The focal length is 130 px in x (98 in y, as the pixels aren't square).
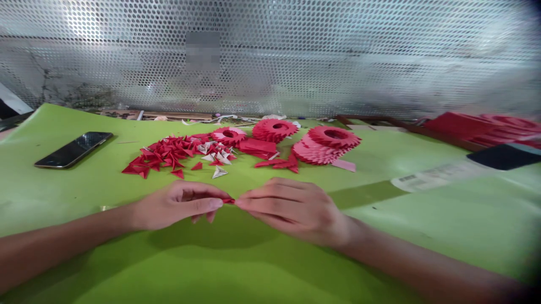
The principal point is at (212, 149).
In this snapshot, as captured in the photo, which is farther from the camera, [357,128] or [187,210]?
[357,128]

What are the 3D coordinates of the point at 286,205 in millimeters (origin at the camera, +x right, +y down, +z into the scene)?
(74, 74, 134)

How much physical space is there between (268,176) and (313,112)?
614mm

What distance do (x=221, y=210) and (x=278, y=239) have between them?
9.0cm

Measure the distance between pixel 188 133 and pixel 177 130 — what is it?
1.52 inches

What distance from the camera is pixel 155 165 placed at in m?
0.303

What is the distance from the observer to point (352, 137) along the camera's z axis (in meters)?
0.283

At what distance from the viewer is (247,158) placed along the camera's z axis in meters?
0.340

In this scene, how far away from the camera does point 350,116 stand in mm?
554

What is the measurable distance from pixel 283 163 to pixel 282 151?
70 mm

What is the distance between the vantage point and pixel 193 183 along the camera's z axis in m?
0.190

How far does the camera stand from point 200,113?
1.792ft

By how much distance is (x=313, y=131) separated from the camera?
0.308 m

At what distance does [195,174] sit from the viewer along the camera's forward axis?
0.947 feet

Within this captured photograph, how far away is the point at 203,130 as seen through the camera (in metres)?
0.436

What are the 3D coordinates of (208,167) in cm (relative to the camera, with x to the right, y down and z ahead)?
(-0.8, 5.4, 30.3)

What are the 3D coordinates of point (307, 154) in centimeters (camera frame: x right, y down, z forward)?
(22.7, 1.3, 32.1)

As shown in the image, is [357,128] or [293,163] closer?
[293,163]

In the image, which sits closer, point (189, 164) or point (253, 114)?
point (189, 164)

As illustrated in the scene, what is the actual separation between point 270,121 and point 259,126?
0.125 ft

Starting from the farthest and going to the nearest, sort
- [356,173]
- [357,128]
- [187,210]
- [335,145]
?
[357,128]
[356,173]
[335,145]
[187,210]

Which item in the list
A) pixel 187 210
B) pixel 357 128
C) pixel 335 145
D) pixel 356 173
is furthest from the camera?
pixel 357 128

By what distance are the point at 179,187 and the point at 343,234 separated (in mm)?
190
